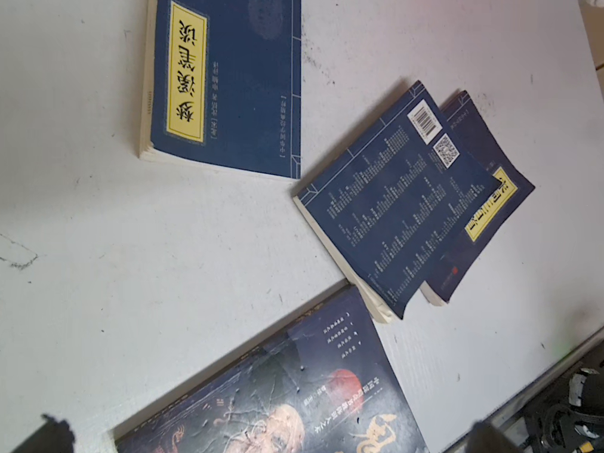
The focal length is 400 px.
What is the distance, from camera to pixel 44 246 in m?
0.239

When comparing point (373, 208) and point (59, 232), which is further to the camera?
point (373, 208)

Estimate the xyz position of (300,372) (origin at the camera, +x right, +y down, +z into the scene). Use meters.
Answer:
(-0.002, 0.104, 0.309)

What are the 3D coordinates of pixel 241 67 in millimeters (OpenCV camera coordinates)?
(-49, -118, 310)

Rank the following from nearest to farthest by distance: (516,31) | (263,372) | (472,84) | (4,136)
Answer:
(4,136) → (263,372) → (472,84) → (516,31)

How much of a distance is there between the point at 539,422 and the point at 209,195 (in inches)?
16.41

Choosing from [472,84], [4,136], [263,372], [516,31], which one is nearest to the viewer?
[4,136]

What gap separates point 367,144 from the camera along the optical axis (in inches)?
14.27

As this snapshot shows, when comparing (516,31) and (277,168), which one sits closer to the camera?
(277,168)

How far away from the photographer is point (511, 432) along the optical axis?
1.440 ft

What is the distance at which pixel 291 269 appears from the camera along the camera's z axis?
12.96 inches

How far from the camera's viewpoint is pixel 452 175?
40.3cm

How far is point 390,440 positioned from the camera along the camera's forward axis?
1.106 ft

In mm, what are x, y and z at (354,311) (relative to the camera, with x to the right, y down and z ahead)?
(42, 66, 340)

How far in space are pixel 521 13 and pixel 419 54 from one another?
0.689 feet

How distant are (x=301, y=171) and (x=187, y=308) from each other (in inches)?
5.61

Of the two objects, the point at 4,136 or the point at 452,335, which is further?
the point at 452,335

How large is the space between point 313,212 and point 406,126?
0.131 metres

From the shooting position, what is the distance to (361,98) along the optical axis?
38.5cm

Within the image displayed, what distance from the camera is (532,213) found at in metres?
0.500

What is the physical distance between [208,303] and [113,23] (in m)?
0.202

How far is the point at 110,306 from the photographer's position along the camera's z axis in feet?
0.838

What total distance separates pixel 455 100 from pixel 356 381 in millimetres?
292
